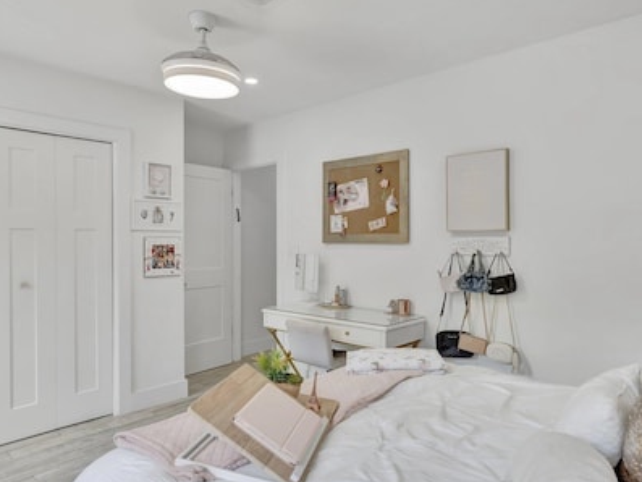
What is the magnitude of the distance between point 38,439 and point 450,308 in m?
2.93

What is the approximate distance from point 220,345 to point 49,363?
177cm

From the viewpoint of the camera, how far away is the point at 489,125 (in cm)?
293

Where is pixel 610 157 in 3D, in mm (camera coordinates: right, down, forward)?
(1611, -461, 2459)

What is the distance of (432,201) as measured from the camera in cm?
323

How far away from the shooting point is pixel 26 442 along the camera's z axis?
297cm

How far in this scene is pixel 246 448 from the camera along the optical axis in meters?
1.19

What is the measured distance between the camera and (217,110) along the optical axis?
4.16 m

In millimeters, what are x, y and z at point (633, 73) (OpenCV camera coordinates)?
(1680, -898, 2385)

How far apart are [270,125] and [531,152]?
2463mm

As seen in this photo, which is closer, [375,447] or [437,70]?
[375,447]

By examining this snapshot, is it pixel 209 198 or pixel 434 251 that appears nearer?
pixel 434 251

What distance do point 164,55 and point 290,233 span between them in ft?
6.05

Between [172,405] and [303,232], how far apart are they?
5.92ft

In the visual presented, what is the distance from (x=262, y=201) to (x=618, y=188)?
11.5 feet

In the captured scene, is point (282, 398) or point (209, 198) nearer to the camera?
point (282, 398)

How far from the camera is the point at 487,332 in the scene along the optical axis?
115 inches

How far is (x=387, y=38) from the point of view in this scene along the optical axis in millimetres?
2680

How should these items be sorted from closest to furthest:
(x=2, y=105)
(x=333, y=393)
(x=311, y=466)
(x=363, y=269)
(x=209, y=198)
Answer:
(x=311, y=466)
(x=333, y=393)
(x=2, y=105)
(x=363, y=269)
(x=209, y=198)

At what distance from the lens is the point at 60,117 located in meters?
3.16

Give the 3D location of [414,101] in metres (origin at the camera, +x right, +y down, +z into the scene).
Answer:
(0.70, -1.03, 3.31)

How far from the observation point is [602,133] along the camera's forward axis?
2483 mm

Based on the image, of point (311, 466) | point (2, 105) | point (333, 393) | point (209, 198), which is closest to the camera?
point (311, 466)
